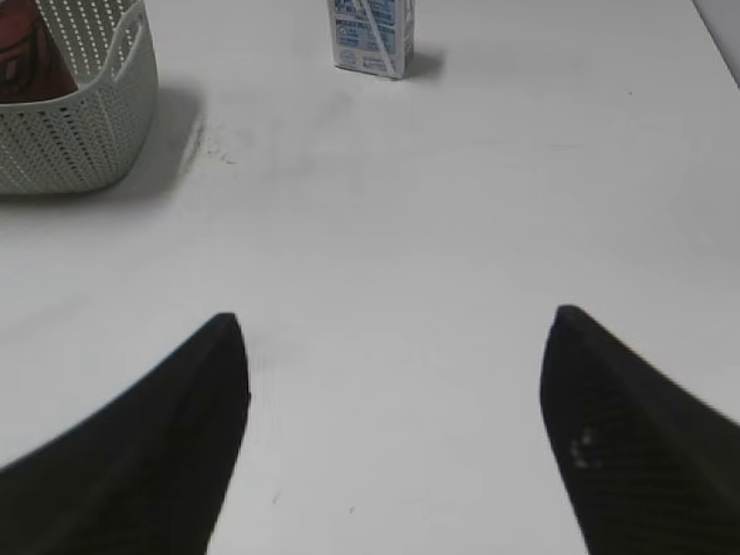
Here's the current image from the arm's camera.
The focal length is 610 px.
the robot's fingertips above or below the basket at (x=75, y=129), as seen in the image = below
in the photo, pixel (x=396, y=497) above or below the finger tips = below
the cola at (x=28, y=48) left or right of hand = left
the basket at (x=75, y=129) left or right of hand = left
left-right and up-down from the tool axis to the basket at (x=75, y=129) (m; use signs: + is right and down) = -0.197, 0.029
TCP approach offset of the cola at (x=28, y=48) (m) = 0.296
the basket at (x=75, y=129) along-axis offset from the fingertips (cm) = 28.6
